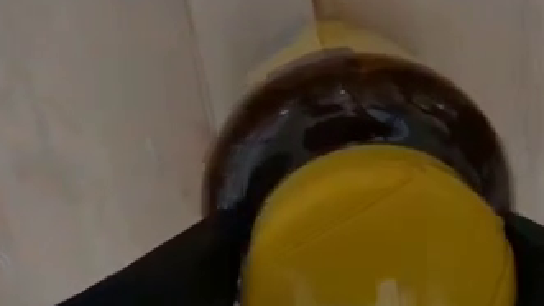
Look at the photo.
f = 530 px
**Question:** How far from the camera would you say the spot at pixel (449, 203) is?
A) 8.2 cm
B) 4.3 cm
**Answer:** A

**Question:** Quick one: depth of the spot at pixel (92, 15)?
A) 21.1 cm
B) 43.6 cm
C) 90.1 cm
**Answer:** A

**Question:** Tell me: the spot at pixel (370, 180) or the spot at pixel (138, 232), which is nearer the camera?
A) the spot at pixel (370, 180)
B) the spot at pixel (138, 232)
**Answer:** A

